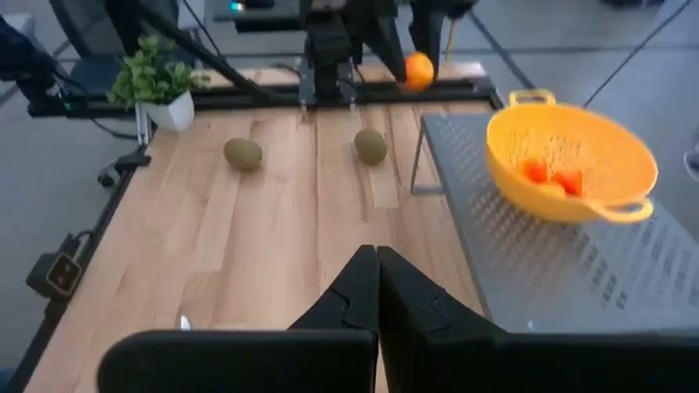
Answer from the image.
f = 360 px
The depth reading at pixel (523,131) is 406 mm.
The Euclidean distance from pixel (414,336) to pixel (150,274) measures 531 mm.
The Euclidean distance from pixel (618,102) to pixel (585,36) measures 1107 mm.
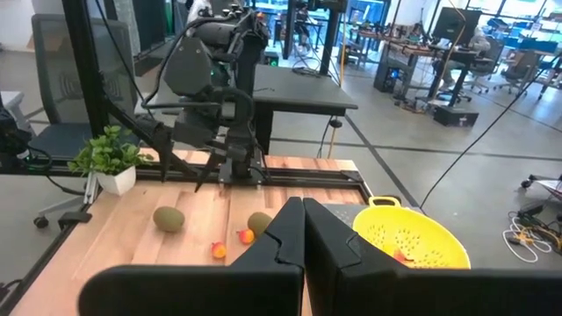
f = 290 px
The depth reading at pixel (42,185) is 2021 mm.
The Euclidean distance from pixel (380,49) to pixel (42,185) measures 5909 mm.
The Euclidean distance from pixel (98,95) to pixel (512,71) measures 6659 mm.
